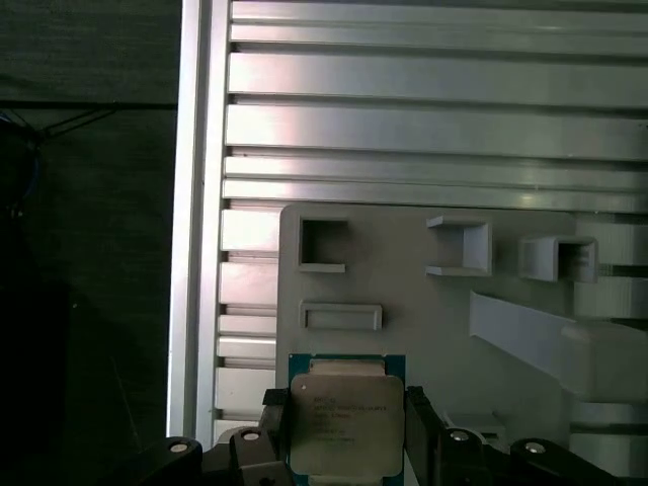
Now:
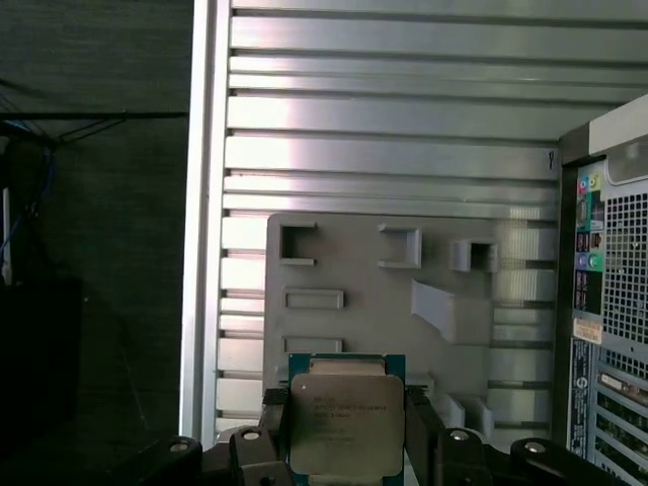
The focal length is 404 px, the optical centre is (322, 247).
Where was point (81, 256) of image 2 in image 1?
[69, 259]
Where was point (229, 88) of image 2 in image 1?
[230, 42]
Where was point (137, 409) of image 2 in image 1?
[129, 424]
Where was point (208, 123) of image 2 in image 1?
[202, 86]
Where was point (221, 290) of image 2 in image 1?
[219, 304]
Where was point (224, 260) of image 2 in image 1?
[223, 266]
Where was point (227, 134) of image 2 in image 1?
[227, 101]
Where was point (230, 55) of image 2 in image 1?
[231, 1]
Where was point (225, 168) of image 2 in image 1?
[225, 146]
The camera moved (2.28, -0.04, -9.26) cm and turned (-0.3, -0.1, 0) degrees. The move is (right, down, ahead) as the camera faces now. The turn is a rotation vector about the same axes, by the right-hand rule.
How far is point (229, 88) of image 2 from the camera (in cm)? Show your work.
In image 1: (230, 42)
Lens distortion: small
With the camera's turn undone = (230, 42) rotated by (0.3, 0.1, 0) degrees = (230, 39)
Parallax in y = 39 - 88 = -49 px
Pixels from centre = 39 - 247 = -208 px
Depth = (focal length * move down - pixels from centre * move ahead) / parallax = (404 * (-0.04) - (-208) * (-9.26)) / (-49) = (-16.16 - 1926.08) / (-49) = -1942.24 / (-49) = 39.6 cm
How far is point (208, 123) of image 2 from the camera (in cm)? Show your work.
In image 1: (202, 86)
Lens distortion: small
With the camera's turn undone = (202, 86) rotated by (0.3, 0.1, 0) degrees = (203, 84)
Parallax in y = 84 - 123 = -39 px
Pixels from centre = 84 - 247 = -163 px
Depth = (focal length * move down - pixels from centre * move ahead) / parallax = (404 * (-0.04) - (-163) * (-9.26)) / (-39) = (-16.16 - 1509.38) / (-39) = -1525.54 / (-39) = 39.1 cm
